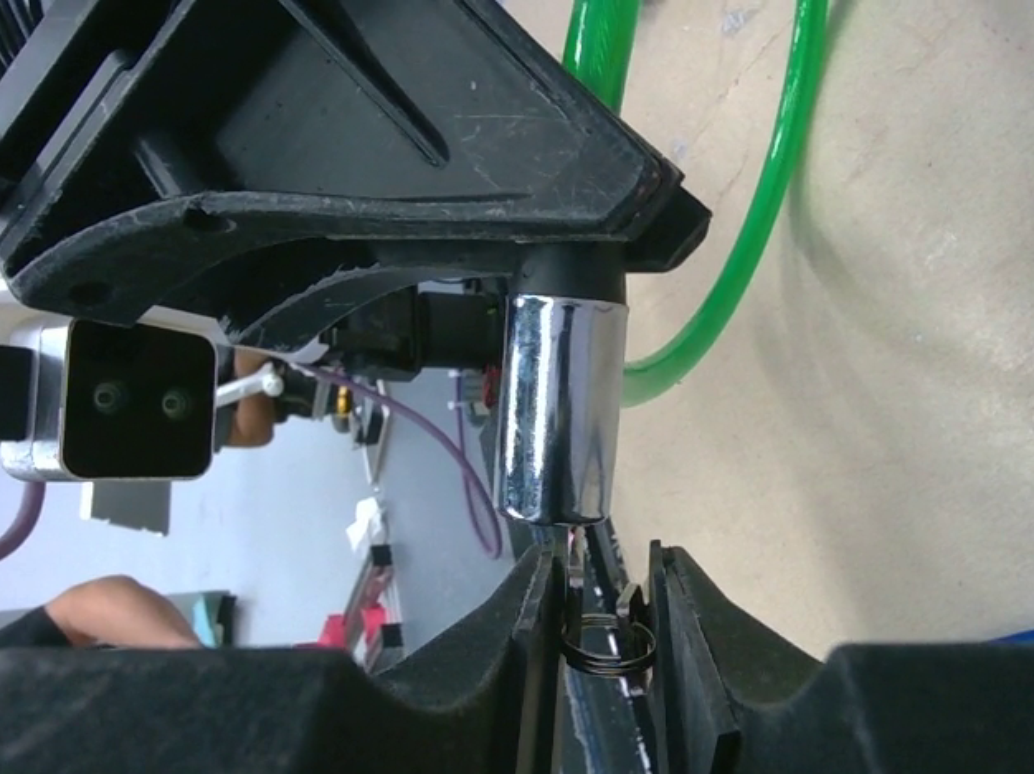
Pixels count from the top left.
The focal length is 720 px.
Give me a length estimate for the chrome cylinder. No need to be exact.
Answer: around 4 centimeters
Please work out how wide the chrome cylinder is. No need to be exact.
Answer: around 2 centimeters
